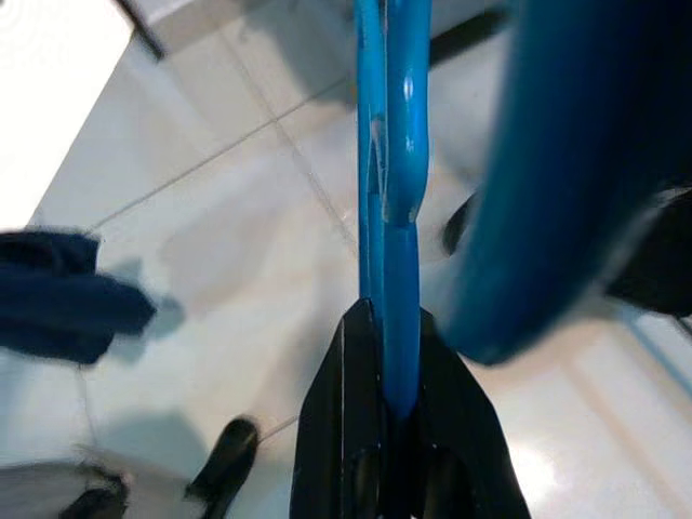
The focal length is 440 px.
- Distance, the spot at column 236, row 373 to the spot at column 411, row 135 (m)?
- Around 0.785 m, point to point.
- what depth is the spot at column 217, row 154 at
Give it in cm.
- About 95.4 cm from the camera.
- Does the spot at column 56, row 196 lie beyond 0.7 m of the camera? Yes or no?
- Yes.
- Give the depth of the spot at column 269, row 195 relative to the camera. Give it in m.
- Close to 0.895 m.
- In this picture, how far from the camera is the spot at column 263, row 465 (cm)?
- I'd say 72.2 cm.
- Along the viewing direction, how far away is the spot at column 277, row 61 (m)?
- Around 1.010 m.
